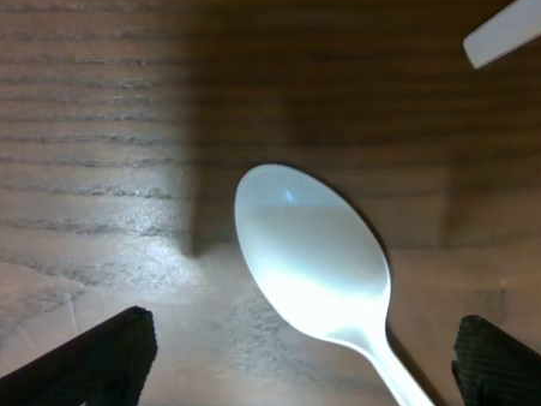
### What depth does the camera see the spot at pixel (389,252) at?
11.6cm

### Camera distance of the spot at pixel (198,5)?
9.4cm

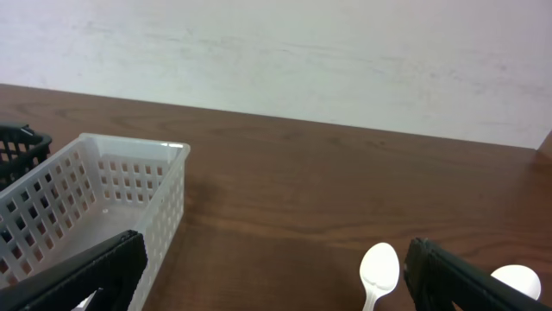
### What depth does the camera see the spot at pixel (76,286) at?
6.5cm

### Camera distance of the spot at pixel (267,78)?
56.5cm

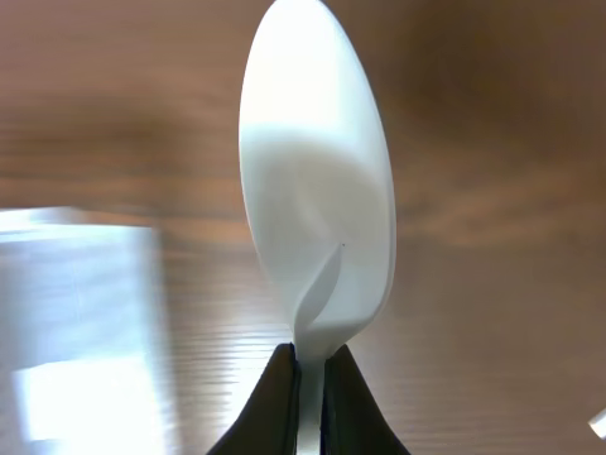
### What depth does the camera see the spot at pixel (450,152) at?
23.5cm

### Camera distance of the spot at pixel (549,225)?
23.0cm

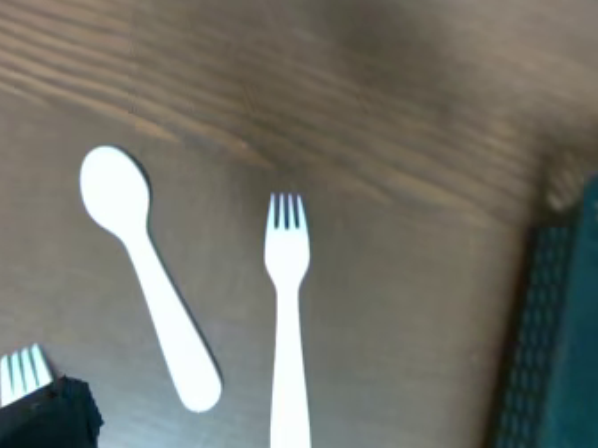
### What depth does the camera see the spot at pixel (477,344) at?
35.0cm

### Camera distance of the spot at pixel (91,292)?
33.6cm

